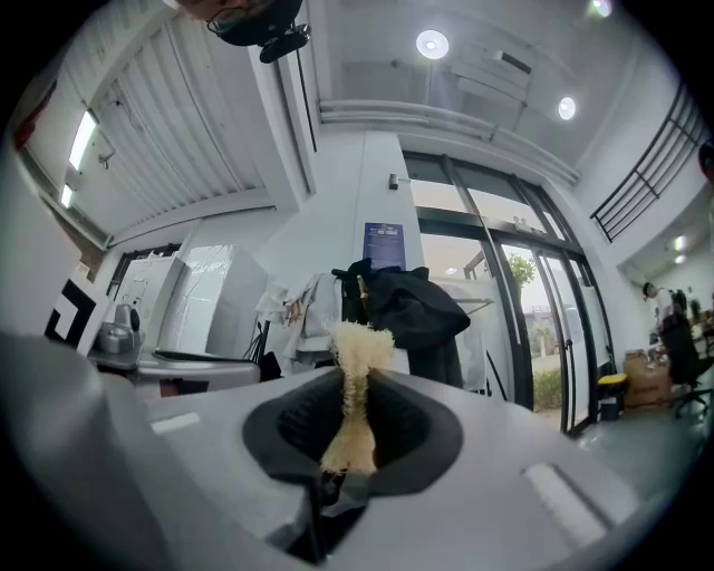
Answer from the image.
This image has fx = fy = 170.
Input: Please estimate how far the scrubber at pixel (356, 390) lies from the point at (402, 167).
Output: 228.2 cm.
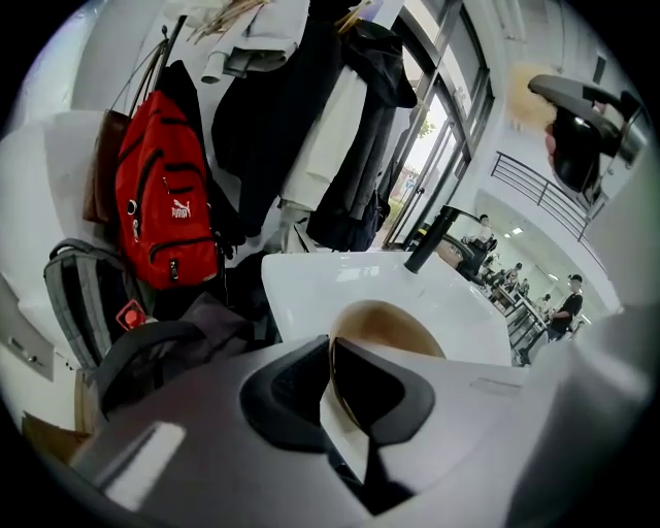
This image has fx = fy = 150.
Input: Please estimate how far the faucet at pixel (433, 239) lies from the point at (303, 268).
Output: 30.7 cm.
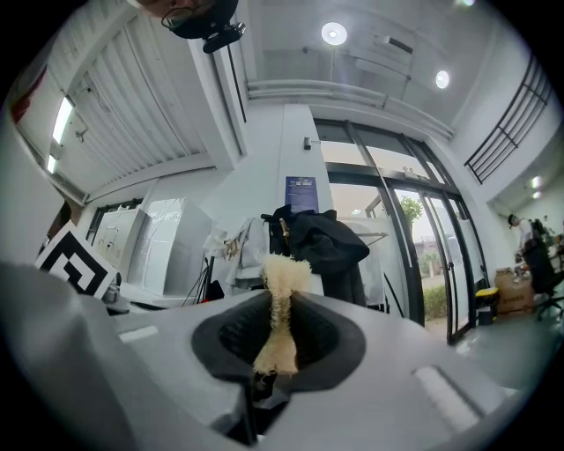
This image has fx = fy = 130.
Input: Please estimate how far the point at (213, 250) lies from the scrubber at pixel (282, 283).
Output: 77.1 cm.
